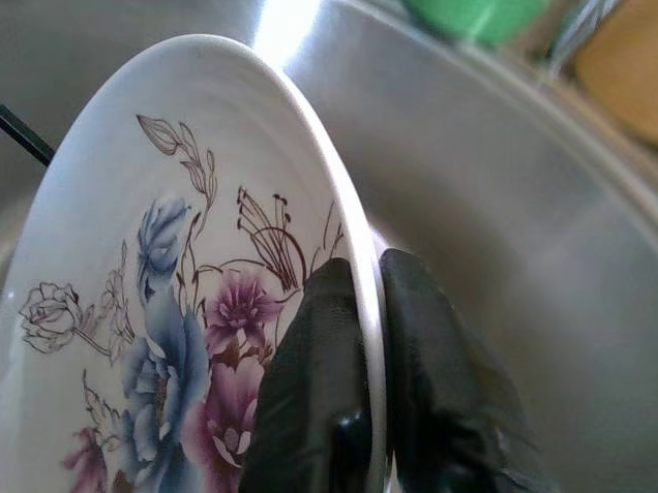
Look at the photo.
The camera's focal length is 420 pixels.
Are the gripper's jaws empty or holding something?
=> Holding something
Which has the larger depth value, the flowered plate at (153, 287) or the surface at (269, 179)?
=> flowered plate at (153, 287)
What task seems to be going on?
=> Gripping a plate by its rim
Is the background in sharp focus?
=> No, the background is blurry.
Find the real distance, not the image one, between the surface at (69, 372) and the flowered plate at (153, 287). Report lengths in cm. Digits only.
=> 5.4
